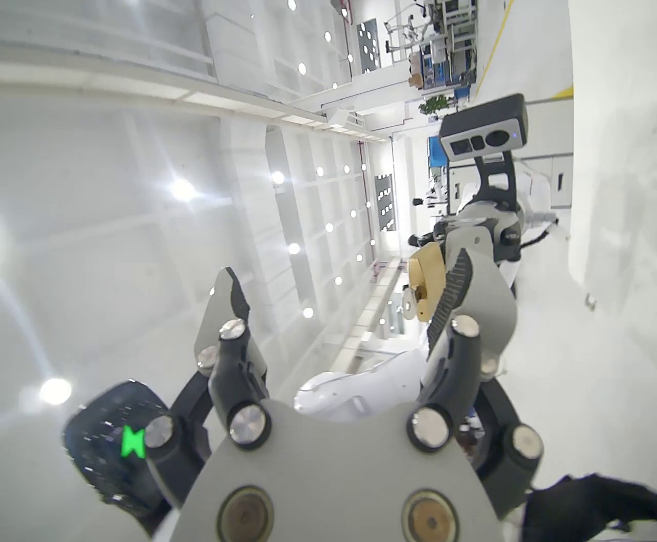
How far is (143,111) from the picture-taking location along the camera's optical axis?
255.0 centimetres

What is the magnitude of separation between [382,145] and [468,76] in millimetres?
2331

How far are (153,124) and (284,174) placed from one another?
6.734 feet

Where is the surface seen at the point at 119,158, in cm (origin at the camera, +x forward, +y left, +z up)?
(238.4, 220.2, 102.9)

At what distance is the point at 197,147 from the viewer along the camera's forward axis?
307.8 centimetres

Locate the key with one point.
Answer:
(411, 303)

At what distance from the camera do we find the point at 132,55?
2.188 meters

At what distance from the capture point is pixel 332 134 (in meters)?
5.561

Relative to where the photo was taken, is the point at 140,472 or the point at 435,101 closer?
the point at 140,472

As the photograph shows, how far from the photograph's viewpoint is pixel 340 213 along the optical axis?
226.18 inches

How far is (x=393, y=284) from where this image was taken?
6380 mm

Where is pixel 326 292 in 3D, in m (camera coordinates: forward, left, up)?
(5.271, 0.105, -0.729)

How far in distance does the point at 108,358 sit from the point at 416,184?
21.598 feet

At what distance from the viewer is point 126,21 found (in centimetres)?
210.4

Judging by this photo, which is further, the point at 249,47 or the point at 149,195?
the point at 249,47

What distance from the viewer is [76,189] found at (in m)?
2.100

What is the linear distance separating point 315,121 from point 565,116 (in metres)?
3.829

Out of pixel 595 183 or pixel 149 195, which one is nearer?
pixel 595 183
